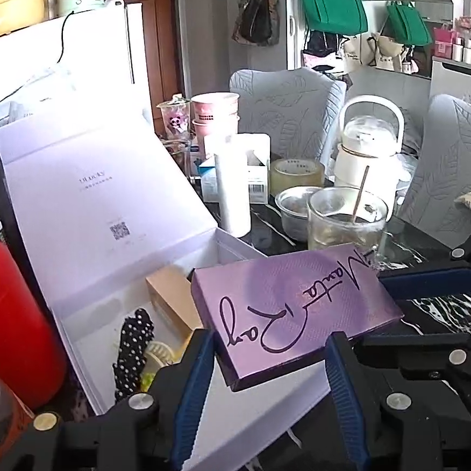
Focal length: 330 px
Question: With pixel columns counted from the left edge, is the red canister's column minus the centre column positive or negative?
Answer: Negative.

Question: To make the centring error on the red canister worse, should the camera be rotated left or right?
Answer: Right.

